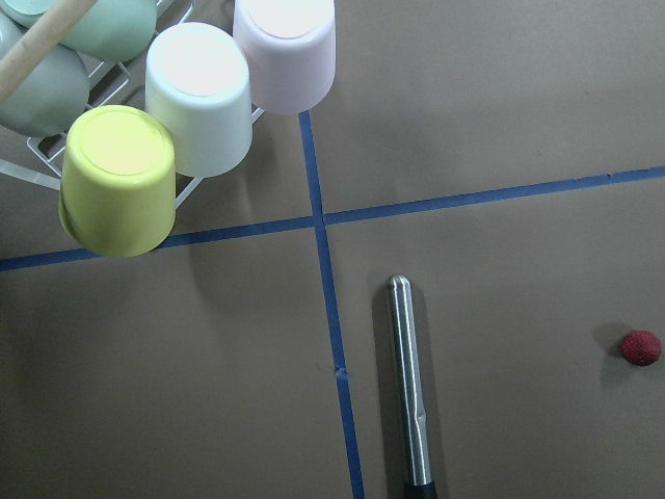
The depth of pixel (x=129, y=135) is 28cm.
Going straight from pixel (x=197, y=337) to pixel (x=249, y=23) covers 26cm.
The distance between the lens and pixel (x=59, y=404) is 41cm.
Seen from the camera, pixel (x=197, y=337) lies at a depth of 42cm.
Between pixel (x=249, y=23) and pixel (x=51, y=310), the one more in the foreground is pixel (x=249, y=23).
